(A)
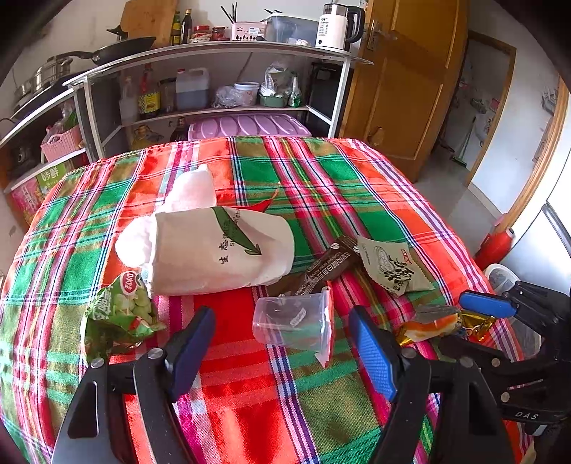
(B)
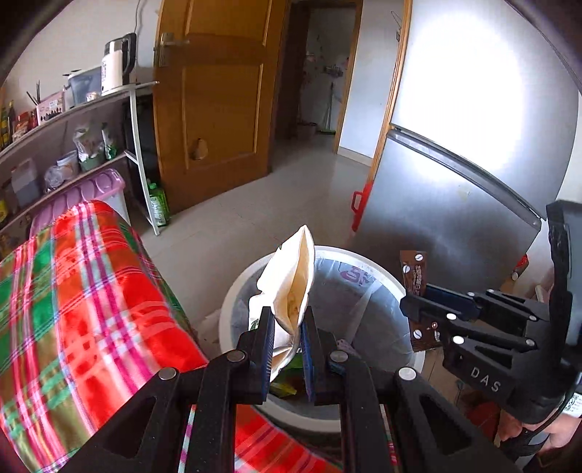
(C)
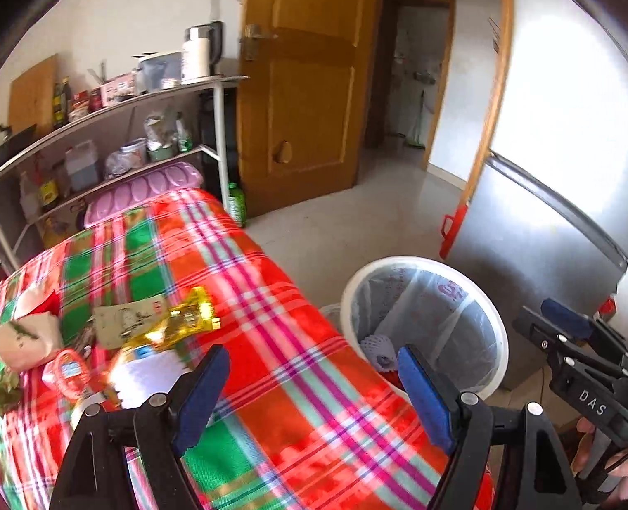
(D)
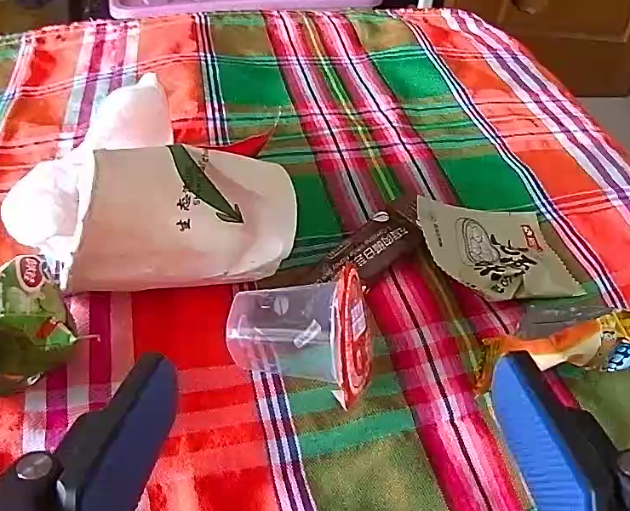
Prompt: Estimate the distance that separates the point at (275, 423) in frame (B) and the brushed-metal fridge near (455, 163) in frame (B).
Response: 59 cm.

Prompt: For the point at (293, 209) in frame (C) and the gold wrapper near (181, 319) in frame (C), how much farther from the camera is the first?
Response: 123 cm.

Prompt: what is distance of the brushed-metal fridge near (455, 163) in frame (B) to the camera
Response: 38 cm.

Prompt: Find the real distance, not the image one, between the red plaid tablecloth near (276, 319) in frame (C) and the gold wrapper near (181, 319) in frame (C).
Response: 8 cm.

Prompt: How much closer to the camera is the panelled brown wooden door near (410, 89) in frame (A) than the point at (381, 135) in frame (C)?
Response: 190 cm.

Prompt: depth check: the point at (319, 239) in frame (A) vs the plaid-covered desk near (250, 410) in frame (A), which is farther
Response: The point at (319, 239) in frame (A).

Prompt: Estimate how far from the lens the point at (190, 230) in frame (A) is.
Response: 8 cm.

